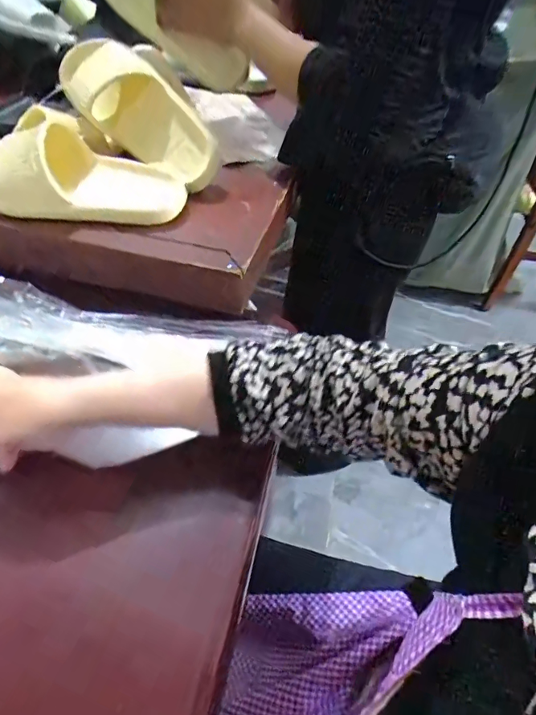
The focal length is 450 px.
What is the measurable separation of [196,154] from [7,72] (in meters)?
0.544

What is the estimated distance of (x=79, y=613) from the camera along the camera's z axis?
0.447 m

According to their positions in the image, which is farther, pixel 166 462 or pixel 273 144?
pixel 273 144

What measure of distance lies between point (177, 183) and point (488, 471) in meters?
0.457

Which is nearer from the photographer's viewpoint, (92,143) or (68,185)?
(68,185)

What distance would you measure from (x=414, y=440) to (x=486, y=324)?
1658mm

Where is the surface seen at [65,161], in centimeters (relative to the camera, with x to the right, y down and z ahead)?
(-25.4, -24.7, 56.8)

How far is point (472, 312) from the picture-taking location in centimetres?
172.9

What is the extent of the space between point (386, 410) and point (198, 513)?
29.0cm

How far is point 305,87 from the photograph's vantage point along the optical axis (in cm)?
54.7

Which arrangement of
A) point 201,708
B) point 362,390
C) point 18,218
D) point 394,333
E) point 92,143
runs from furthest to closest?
point 394,333, point 92,143, point 18,218, point 201,708, point 362,390

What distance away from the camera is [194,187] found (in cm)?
57.6

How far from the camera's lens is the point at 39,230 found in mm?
538

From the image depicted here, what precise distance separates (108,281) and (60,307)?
63mm

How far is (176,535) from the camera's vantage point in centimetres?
49.8

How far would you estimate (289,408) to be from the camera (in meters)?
0.365

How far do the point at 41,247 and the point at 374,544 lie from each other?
1026mm

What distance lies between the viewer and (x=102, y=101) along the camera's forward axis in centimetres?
64.1

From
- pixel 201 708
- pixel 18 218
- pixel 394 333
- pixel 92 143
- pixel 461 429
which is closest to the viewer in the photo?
pixel 461 429

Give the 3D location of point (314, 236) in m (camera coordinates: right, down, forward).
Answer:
(0.156, -0.405, 1.511)

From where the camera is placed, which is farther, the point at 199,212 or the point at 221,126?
the point at 221,126

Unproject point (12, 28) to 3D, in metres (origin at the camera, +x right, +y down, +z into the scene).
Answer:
(-0.437, -0.563, 0.776)

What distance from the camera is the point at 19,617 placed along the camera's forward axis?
0.416 meters
